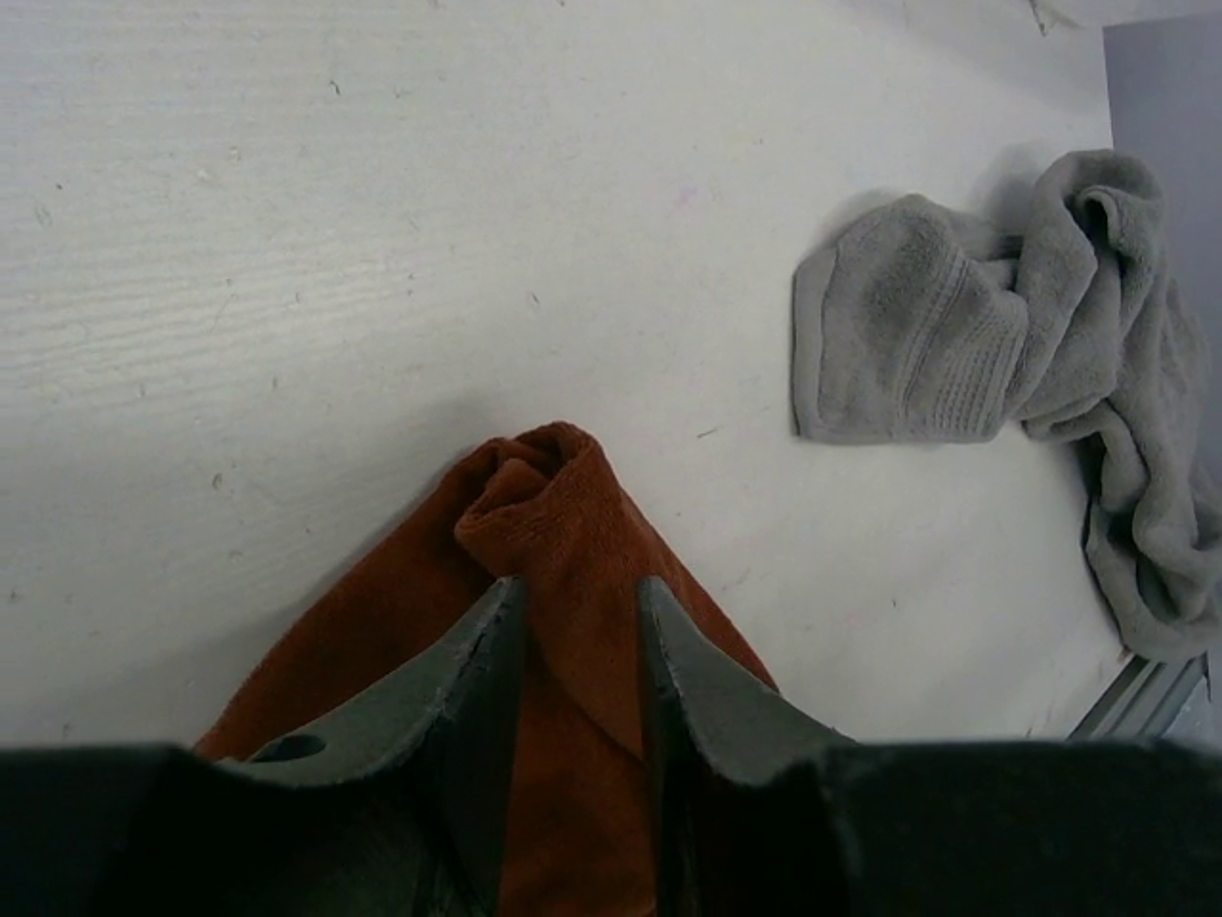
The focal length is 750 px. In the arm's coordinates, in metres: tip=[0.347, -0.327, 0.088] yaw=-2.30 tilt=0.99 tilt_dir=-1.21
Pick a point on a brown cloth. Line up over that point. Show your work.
Brown cloth: at (531, 507)
Going straight down, the gripper lands at: (468, 557)
Offset right in the image ≈ 0.014 m
Offset up in the image ≈ 0.013 m
Image right, in the arm's axes = (cos(yaw), sin(yaw)) = (cos(-2.30), sin(-2.30)) = (-0.666, -0.746)
Image up, in the arm's axes = (-sin(yaw), cos(yaw)) = (0.746, -0.666)
Move = offset right × image right + offset up × image up = 0.014 × (-0.666, -0.746) + 0.013 × (0.746, -0.666) = (0.000, -0.019) m
New position = tip + move = (0.347, -0.327) + (0.000, -0.019) = (0.347, -0.346) m
Length of the move = √(0.000² + (-0.019)²) = 0.019 m
Lined up before the move (within 0.02 m)? 0.019 < 0.02, so yes
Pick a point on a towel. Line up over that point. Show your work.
Towel: at (944, 325)
Going straight down, the gripper lands at: (468, 557)
Offset right in the image ≈ 0.211 m
Offset up in the image ≈ 0.083 m
Image right, in the arm's axes = (cos(yaw), sin(yaw)) = (cos(-2.30), sin(-2.30)) = (-0.666, -0.746)
Image up, in the arm's axes = (-sin(yaw), cos(yaw)) = (0.746, -0.666)
Move = offset right × image right + offset up × image up = 0.211 × (-0.666, -0.746) + 0.083 × (0.746, -0.666) = (-0.079, -0.213) m
New position = tip + move = (0.347, -0.327) + (-0.079, -0.213) = (0.268, -0.540) m
Length of the move = √((-0.079)² + (-0.213)²) = 0.227 m
Lined up before the move (within 0.02 m)? 0.227 ≥ 0.02, so no
